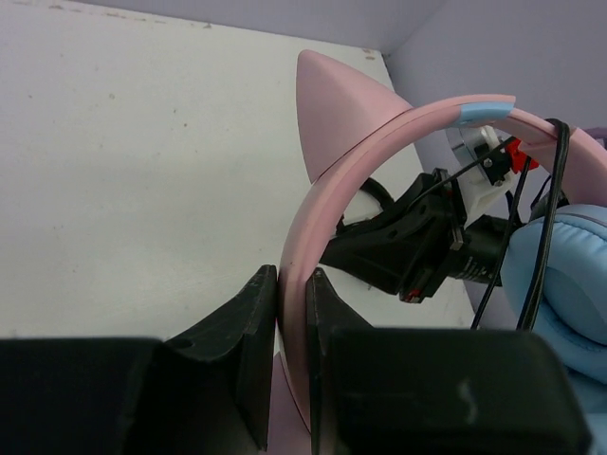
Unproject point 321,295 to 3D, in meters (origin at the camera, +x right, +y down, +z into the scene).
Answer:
(0.004, 0.018, 0.108)

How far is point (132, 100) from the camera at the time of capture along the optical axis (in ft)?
1.801

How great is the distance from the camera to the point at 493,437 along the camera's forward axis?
2.9 cm

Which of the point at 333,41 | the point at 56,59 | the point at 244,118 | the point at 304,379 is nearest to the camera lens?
the point at 304,379

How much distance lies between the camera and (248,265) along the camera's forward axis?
0.568 meters

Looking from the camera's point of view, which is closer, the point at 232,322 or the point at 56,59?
the point at 232,322

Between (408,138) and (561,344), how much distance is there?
4.77 inches

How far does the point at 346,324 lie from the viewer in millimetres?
86

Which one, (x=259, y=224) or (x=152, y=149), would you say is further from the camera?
(x=259, y=224)

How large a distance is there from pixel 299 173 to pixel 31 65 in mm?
415

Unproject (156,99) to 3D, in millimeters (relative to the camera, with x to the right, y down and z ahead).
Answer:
(-231, -206, 569)

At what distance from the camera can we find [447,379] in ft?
0.104

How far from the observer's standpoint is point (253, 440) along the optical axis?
8.4 centimetres

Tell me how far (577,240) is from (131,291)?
47.3 centimetres

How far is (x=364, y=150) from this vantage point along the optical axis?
4.81 inches

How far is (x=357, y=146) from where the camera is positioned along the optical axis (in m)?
0.123

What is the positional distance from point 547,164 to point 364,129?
96mm

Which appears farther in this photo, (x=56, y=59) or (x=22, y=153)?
(x=56, y=59)

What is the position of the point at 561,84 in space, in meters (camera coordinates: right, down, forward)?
(0.460, -0.267, 0.661)

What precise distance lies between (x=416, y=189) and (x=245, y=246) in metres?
0.341

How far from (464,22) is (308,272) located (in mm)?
875

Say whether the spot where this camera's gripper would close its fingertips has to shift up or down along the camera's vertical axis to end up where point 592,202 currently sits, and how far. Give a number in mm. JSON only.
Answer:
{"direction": "up", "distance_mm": 29}

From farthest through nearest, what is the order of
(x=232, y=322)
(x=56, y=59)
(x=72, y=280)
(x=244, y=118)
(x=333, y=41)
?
(x=333, y=41)
(x=244, y=118)
(x=56, y=59)
(x=72, y=280)
(x=232, y=322)

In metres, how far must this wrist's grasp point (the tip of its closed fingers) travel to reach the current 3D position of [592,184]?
0.130

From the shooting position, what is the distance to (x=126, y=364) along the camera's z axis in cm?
3.4

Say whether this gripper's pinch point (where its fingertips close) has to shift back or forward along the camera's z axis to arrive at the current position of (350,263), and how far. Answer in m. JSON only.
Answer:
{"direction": "forward", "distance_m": 0.176}

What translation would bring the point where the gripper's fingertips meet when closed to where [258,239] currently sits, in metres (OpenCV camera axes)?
(-0.070, -0.005, 0.440)
